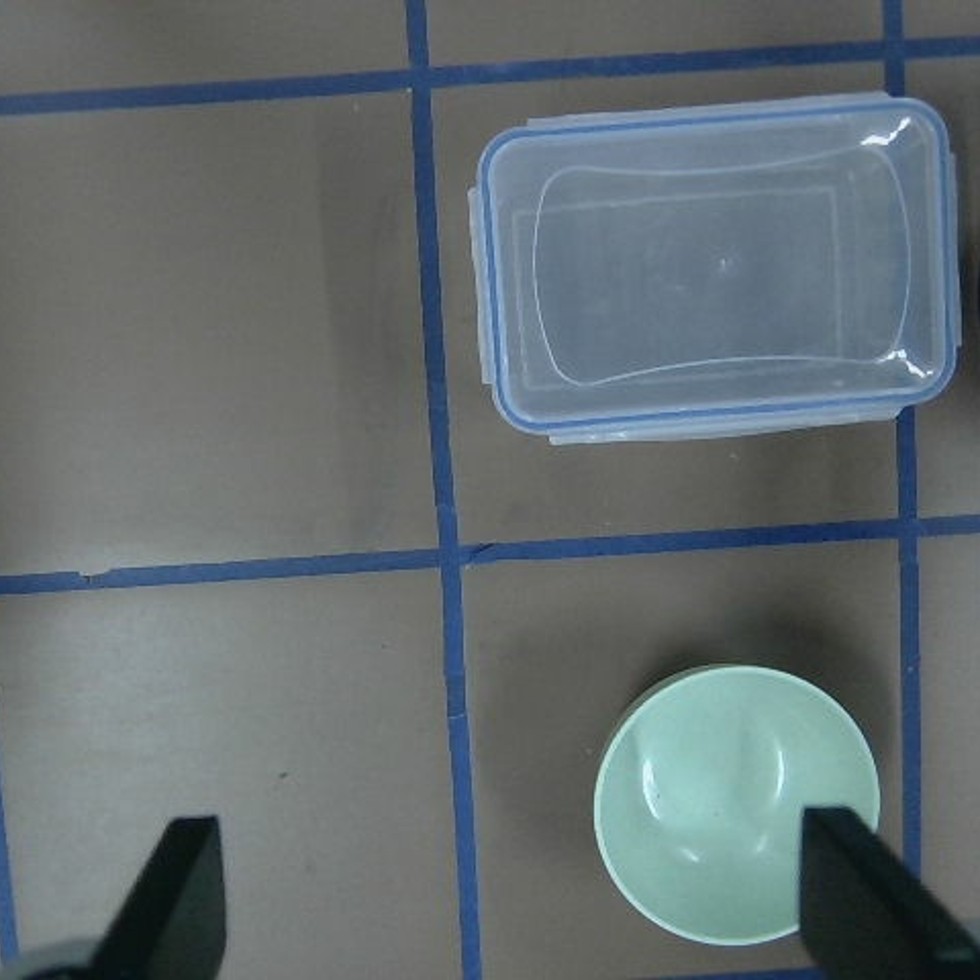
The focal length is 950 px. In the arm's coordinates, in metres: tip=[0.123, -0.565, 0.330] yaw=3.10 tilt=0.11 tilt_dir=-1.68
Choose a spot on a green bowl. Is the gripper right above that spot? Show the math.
Green bowl: at (713, 764)
Going straight down, the gripper lands at: (456, 599)
Gap right in the image ≈ 0.132 m
Gap up in the image ≈ -0.089 m
Image right, in the arm's axes = (cos(yaw), sin(yaw)) = (cos(3.10), sin(3.10)) = (-0.999, 0.042)
Image up, in the arm's axes = (-sin(yaw), cos(yaw)) = (-0.042, -0.999)
Move = gap right × image right + gap up × image up = 0.132 × (-0.999, 0.042) + (-0.089) × (-0.042, -0.999) = (-0.128, 0.094) m
Goal = tip + move = (0.123, -0.565) + (-0.128, 0.094) = (-0.005, -0.471) m
Length of the move = √((-0.128)² + 0.094²) = 0.159 m
Lined up (within 0.02 m)? 0.159 ≥ 0.02, so no
